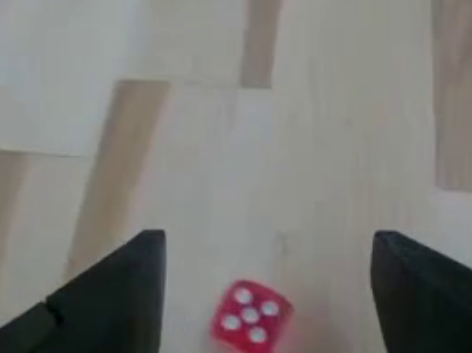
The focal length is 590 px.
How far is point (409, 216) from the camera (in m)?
0.141
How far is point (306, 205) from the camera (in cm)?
14.5
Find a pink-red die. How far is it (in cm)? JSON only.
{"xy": [252, 315], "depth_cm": 13.3}
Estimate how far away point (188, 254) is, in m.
0.143
